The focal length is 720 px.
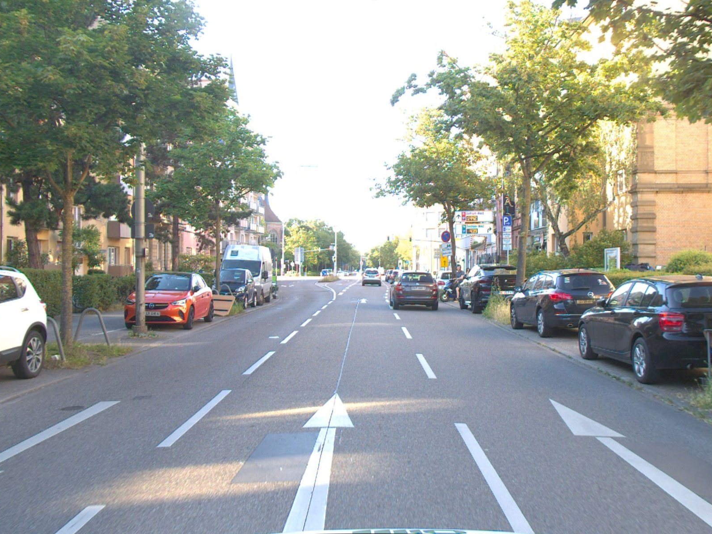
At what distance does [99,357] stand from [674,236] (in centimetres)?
2981

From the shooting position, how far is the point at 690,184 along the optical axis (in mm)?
34891

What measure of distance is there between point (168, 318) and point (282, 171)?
33.7ft

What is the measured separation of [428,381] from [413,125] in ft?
94.5

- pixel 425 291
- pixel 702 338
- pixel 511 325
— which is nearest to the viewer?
pixel 702 338

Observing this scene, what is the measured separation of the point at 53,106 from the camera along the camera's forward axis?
10589 millimetres

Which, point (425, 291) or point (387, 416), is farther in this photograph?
point (425, 291)

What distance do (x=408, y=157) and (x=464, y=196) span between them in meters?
5.68

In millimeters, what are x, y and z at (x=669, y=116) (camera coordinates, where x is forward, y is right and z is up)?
(34853, 15398, 7029)

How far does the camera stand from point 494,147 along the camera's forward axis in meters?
25.5

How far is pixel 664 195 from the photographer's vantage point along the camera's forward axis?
3488 centimetres

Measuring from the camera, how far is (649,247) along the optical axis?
34.8m

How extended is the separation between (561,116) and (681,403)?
14880mm

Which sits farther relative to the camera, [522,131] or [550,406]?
[522,131]

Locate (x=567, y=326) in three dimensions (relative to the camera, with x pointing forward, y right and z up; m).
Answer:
(16.62, 4.91, -1.31)

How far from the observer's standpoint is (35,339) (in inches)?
424

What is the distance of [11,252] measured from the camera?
3361 cm

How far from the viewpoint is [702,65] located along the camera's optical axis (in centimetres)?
764

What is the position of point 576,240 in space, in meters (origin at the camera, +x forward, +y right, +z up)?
(39.94, 12.37, 1.41)

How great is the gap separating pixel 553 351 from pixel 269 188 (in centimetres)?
1367

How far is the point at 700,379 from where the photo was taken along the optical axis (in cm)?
829

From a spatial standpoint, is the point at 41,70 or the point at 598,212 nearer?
the point at 41,70

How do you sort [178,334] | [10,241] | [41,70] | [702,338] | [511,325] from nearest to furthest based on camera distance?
[702,338] → [41,70] → [178,334] → [511,325] → [10,241]
